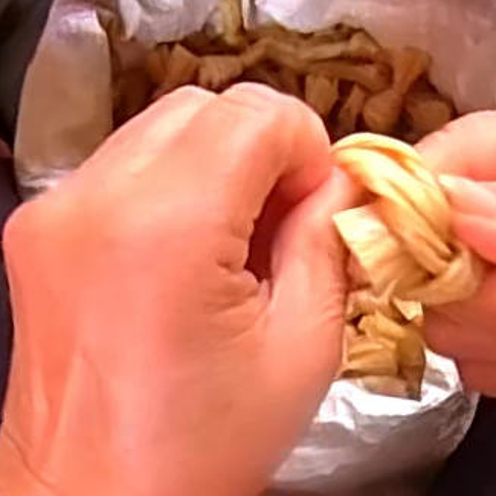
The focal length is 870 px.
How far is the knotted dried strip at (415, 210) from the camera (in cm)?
20.7
